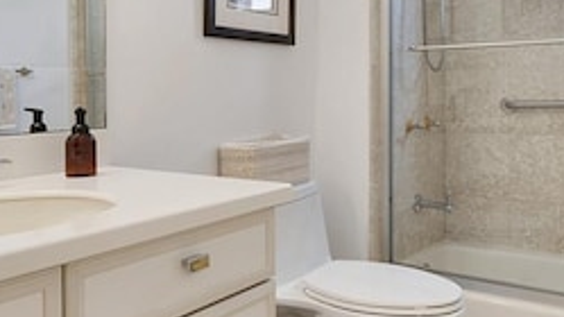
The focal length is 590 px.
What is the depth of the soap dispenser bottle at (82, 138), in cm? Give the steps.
Edge pixels: (81, 106), (81, 177)
True size ≈ 16.6 cm
Size in the image = 177 − 106 = 71 px
Distance from the camera = focal length × true size ÷ size in the image = 590 × 16.6 ÷ 71 = 137.9 cm
